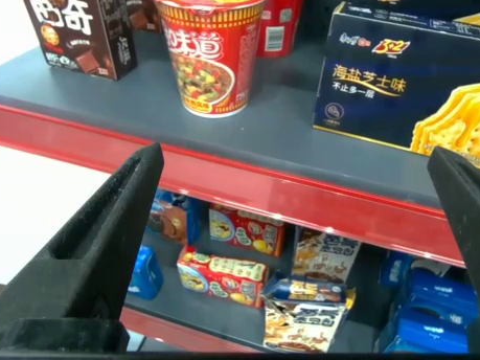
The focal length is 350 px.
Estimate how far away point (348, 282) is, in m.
0.659
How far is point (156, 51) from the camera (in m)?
0.414
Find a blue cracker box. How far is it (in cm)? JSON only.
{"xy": [432, 83], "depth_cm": 26.4}
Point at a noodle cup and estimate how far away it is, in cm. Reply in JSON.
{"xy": [209, 10], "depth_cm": 25.1}
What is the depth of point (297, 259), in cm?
60.8
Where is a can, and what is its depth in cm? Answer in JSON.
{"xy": [281, 14], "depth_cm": 38.3}
